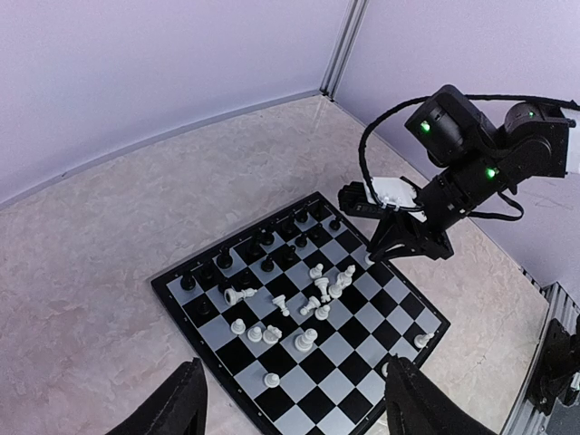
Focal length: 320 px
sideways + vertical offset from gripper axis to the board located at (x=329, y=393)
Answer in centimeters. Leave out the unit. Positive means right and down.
(+4.1, +21.8)

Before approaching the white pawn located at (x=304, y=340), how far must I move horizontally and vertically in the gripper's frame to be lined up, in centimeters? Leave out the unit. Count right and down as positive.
(+1.4, +16.4)

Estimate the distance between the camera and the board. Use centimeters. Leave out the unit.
30.8

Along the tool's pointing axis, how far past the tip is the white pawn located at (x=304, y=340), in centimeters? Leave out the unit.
16.5

